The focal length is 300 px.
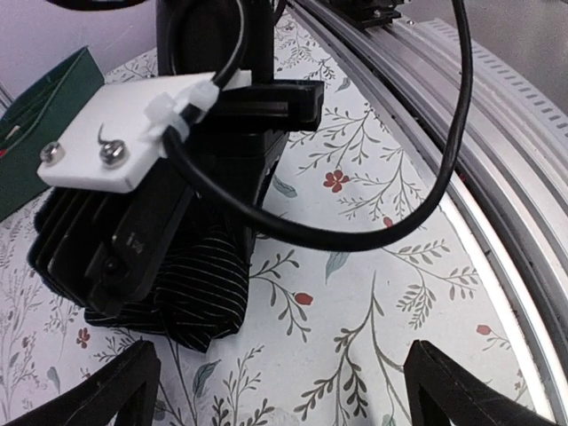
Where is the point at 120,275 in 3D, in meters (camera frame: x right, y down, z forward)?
(-0.036, 0.015, 0.060)

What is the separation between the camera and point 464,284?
146mm

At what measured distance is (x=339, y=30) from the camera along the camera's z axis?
34.3 centimetres

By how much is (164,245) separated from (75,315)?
204 millimetres

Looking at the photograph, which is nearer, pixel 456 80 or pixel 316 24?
pixel 456 80

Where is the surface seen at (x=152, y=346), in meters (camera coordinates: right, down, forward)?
(-0.045, 0.048, 0.092)

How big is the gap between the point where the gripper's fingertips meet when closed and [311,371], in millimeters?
62

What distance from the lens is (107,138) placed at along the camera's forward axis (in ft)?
0.222

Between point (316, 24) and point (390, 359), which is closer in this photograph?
point (390, 359)

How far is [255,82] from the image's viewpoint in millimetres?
123

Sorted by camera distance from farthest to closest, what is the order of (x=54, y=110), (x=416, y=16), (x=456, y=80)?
1. (x=416, y=16)
2. (x=54, y=110)
3. (x=456, y=80)

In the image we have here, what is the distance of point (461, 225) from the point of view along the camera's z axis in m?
0.170

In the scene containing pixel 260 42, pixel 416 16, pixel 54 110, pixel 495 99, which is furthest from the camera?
pixel 416 16

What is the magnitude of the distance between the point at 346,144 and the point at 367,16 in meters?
0.238

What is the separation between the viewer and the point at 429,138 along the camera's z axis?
0.215 metres

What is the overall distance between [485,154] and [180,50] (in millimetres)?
209

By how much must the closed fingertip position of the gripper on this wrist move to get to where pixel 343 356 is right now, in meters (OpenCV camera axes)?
(0.032, 0.026, 0.050)

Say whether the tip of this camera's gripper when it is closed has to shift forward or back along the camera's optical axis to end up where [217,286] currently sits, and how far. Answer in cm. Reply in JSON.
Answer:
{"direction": "forward", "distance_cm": 5.4}

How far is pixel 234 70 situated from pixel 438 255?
0.147 metres

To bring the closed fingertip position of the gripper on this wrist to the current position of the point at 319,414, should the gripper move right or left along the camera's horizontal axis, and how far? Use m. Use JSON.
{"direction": "right", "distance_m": 0.019}

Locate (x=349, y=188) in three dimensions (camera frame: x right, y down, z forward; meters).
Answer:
(0.046, -0.014, 0.203)

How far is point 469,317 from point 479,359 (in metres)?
0.025

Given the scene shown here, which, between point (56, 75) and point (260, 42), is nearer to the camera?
point (260, 42)

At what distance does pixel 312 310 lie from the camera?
0.533 feet

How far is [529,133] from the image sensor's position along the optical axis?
184 millimetres

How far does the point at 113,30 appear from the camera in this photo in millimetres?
509
